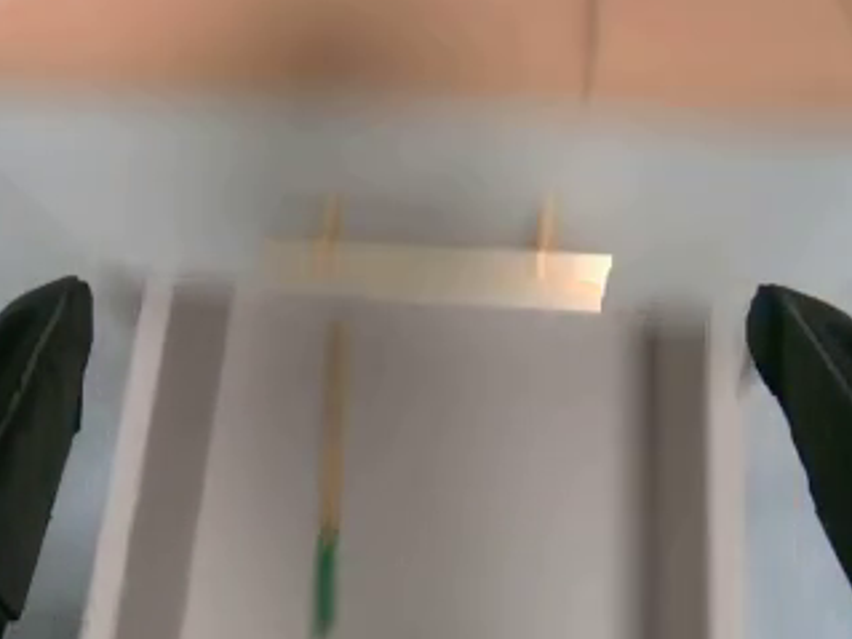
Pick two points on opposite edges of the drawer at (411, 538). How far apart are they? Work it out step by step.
Actual span ≈ 36.7 cm
Opposite edges: (100, 538), (741, 538)
Span in the image = 741 - 100 = 641 px
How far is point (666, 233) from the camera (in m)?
0.42
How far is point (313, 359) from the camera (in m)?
0.68
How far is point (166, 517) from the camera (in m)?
0.57
